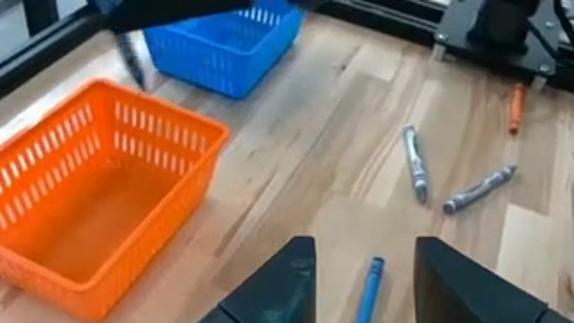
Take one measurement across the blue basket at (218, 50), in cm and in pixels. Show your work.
Real span ≈ 13.4 cm
Edge pixels: (169, 73), (299, 24)
Span in the image = √((299 − 169)² + (73 − 24)²) = 139 px
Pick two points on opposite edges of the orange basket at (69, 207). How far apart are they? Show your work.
Real span ≈ 15.2 cm
Edge pixels: (0, 276), (151, 98)
Span in the image = √((151 − 0)² + (276 − 98)²) = 233 px
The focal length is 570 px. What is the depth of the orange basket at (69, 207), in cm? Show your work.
Depth = focal length × real span / span in the image = 570 × 15.2 / 233 = 37.2 cm
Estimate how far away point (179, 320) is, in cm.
34.1
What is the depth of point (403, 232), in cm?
41.9
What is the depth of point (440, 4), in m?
0.662
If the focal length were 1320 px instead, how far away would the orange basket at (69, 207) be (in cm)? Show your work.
Depth = focal length × real span / span in the image = 1320 × 15.2 / 233 = 86.1 cm
